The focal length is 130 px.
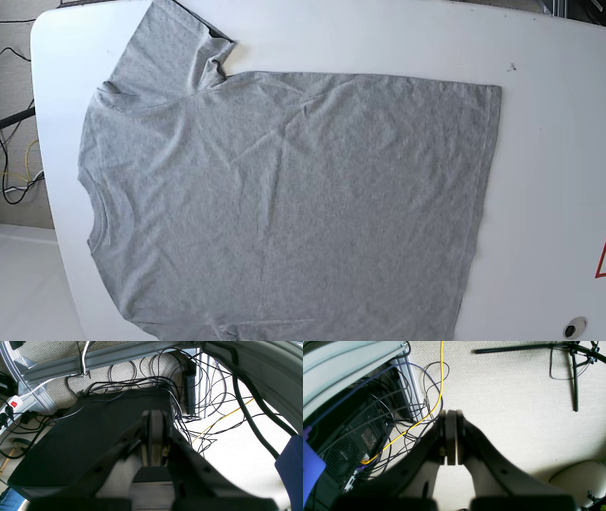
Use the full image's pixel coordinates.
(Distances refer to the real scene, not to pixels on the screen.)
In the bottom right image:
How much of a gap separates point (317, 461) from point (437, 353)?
1.791ft

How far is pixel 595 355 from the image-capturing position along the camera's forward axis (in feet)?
1.712

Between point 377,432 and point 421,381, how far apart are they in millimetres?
308

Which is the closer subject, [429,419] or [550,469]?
[429,419]

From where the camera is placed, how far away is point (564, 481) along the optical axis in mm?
1097

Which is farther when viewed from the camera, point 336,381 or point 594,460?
point 594,460

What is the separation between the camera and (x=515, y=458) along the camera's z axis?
1058 mm

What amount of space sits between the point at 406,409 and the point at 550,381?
2.450ft

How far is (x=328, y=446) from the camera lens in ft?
1.142

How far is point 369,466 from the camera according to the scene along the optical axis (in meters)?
0.498

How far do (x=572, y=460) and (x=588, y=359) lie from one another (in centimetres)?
95.6

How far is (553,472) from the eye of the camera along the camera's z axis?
124.4cm

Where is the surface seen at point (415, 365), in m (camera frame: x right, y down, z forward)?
(-0.168, -0.257, 0.548)

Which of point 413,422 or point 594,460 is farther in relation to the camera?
point 594,460

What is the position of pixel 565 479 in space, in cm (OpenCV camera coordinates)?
(95.1, 45.9, 110.3)

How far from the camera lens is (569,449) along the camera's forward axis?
104.2cm

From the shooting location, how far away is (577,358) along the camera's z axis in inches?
22.67
